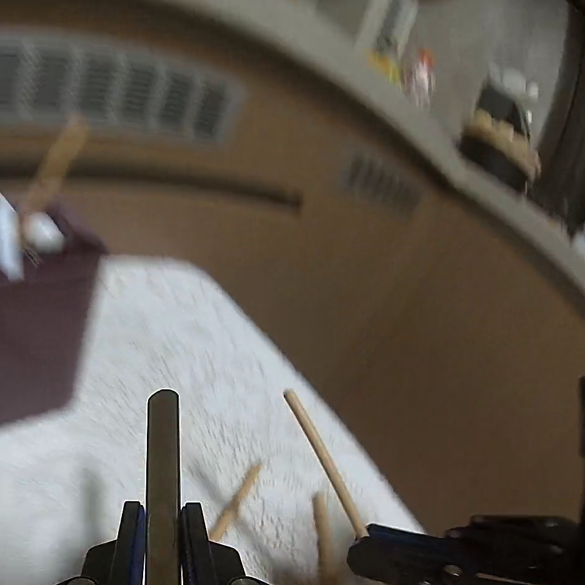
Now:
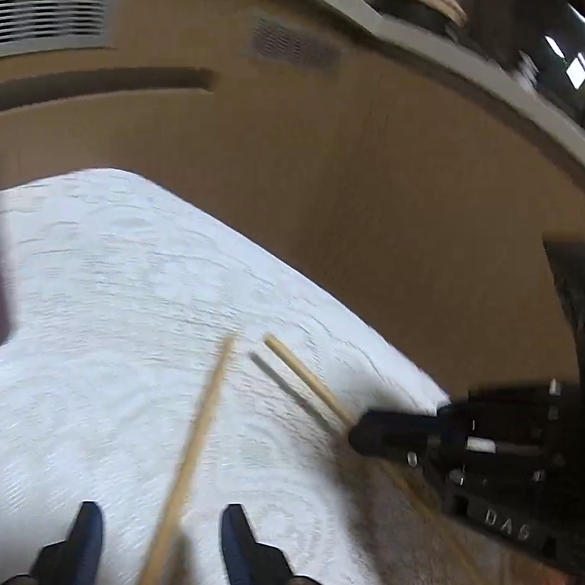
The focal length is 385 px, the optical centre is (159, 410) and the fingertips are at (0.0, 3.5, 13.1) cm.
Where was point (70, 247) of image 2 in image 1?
[140, 340]
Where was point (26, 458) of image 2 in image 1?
[56, 522]
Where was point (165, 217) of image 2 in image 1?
[226, 330]
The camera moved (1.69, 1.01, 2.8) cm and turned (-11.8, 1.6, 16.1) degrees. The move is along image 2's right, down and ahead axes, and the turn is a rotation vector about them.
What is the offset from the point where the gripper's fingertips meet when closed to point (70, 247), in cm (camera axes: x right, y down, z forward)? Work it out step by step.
In image 1: (140, 340)
Lens distortion: too large to triangulate
Depth by eye: about 26.6 cm
Right of the camera: about -6.7 cm
Down from the camera: about -12.3 cm
From the fingertips = (right, down, depth) - fingertips = (-6.7, -12.3, 26.6) - (0.0, 3.5, 13.1) = (-6.7, -15.8, 13.5) cm
Between the fingers? no
